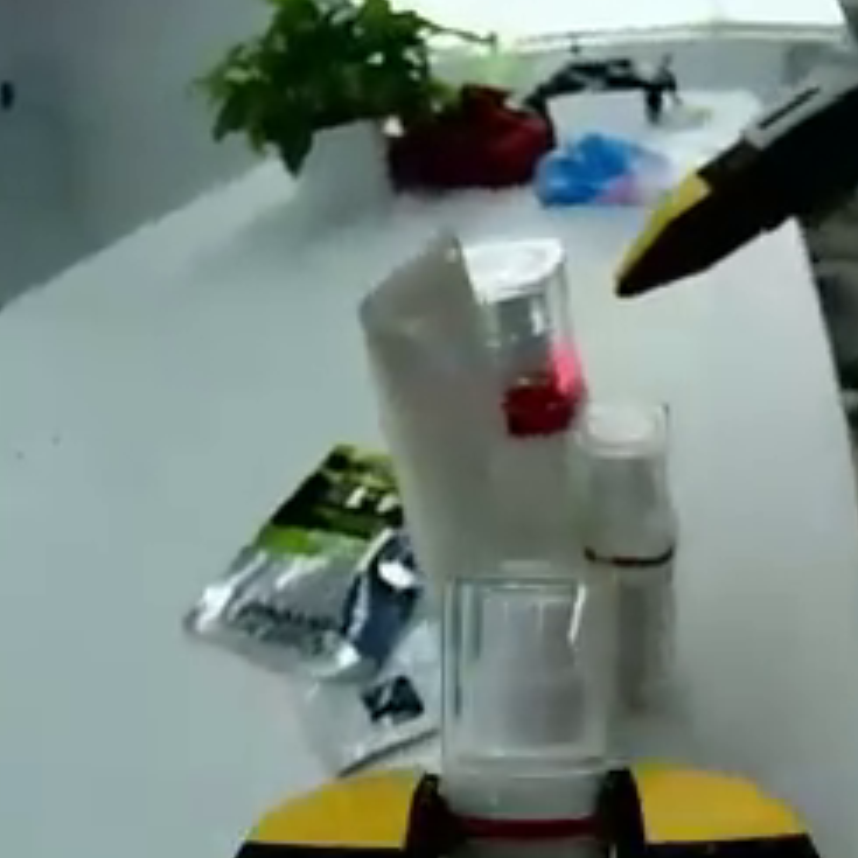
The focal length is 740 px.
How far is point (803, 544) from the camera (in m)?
0.33
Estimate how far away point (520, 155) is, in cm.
93.0
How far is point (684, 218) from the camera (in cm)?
23.6
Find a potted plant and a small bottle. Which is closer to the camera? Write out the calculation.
Potted plant: at (337, 75), depth ≈ 81.2 cm
Small bottle: at (625, 502), depth ≈ 20.7 cm
Compare the depths: 20.7 < 81.2
Answer: small bottle
